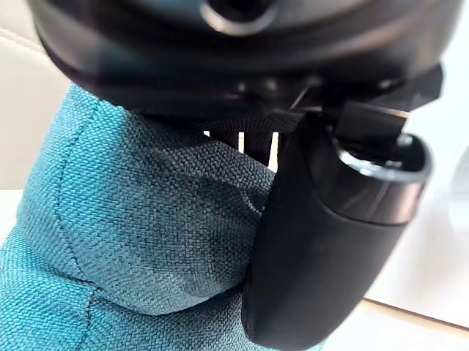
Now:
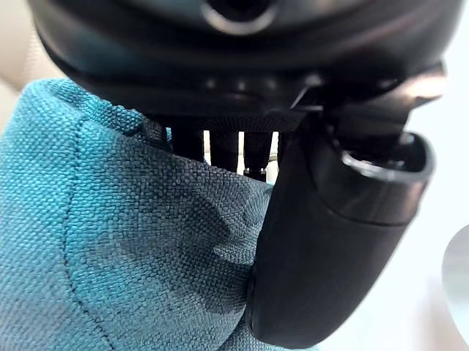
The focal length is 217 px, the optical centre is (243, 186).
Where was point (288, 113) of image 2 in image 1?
on the gripper
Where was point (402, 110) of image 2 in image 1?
on the gripper
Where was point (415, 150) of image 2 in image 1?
on the gripper
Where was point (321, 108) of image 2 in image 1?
on the gripper
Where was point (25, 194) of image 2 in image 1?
out of view
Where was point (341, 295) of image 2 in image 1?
on the gripper
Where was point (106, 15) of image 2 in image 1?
on the gripper
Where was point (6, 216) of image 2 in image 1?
out of view
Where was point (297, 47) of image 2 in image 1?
on the gripper
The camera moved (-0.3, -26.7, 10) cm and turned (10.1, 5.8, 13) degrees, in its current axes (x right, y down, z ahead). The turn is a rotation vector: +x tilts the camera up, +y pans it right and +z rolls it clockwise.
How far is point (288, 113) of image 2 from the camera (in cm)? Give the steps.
Match in image 1: it moves with the camera, so can't triangulate
Depth by eye ≈ 5.6 cm
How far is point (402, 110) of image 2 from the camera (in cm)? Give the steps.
Match in image 1: it moves with the camera, so can't triangulate
Depth by eye ≈ 5.0 cm
